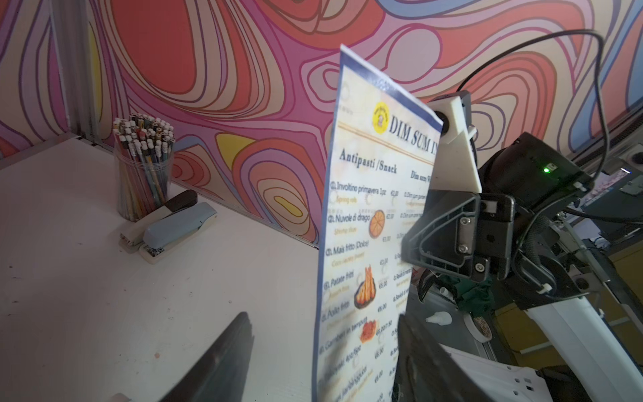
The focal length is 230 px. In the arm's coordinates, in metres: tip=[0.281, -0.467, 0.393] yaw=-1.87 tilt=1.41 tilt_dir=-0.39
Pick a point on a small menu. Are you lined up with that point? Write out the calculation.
Small menu: pixel (387, 129)
Going straight down, the gripper lands at: (307, 339)
Error right in the image ≈ 0.004 m
Error up in the image ≈ 0.069 m
Image right, in the arm's axes = (cos(yaw), sin(yaw)) = (cos(-1.87), sin(-1.87)) = (-0.295, -0.956)
Image up, in the arm's axes = (-sin(yaw), cos(yaw)) = (0.956, -0.295)
Move = error right · image right + error up · image up = 0.004 · (-0.295, -0.956) + 0.069 · (0.956, -0.295) = (0.065, -0.024) m
New position = tip + move = (0.281, -0.467) + (0.065, -0.024) = (0.346, -0.491) m
Distance to move = √(0.065² + (-0.024)²) = 0.069 m
Lined up (within 0.02 m)? 0.069 ≥ 0.02, so no
